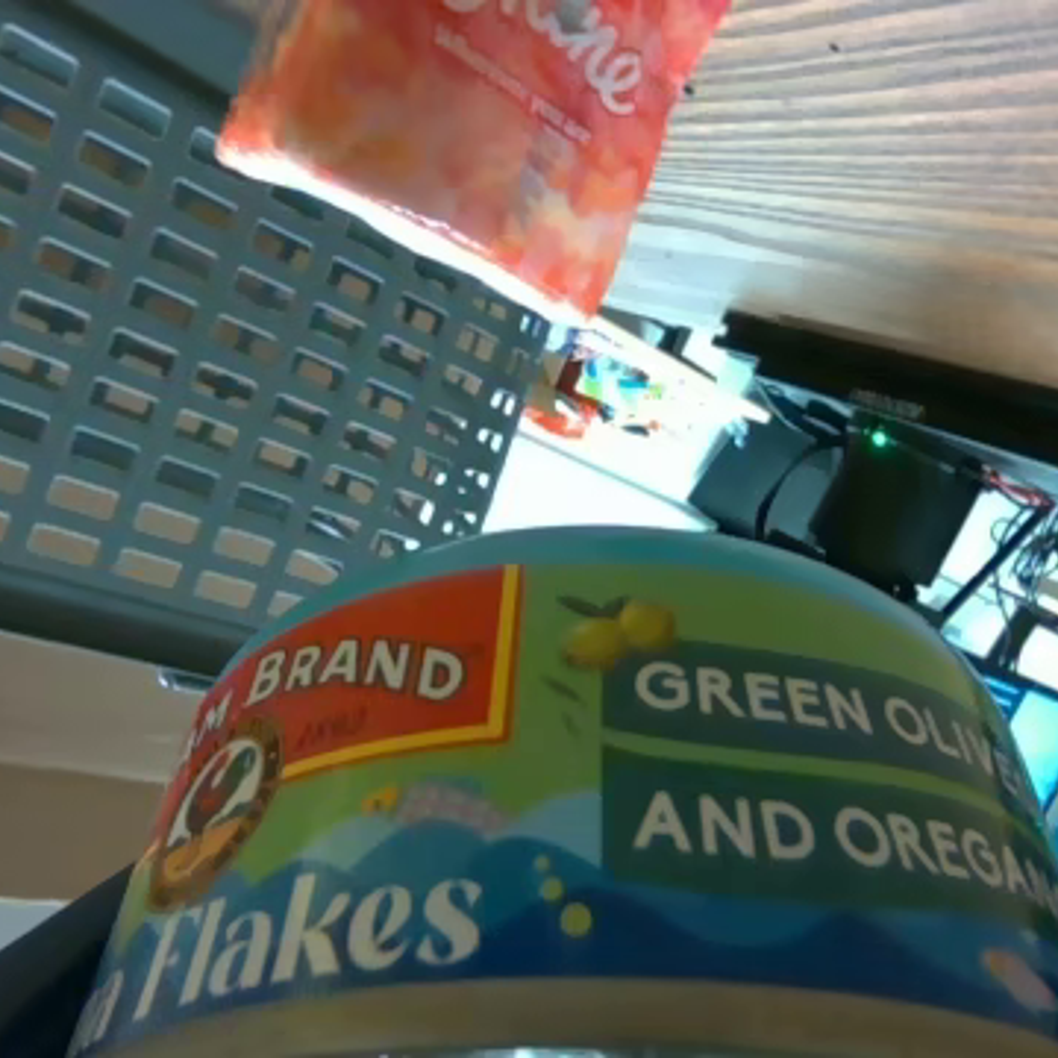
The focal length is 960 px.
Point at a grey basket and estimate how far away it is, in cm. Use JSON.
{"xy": [89, 395], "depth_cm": 40.1}
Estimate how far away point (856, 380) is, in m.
0.419
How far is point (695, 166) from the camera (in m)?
0.293
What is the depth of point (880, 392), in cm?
40.4
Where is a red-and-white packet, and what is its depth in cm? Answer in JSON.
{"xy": [459, 116], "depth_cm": 11.5}
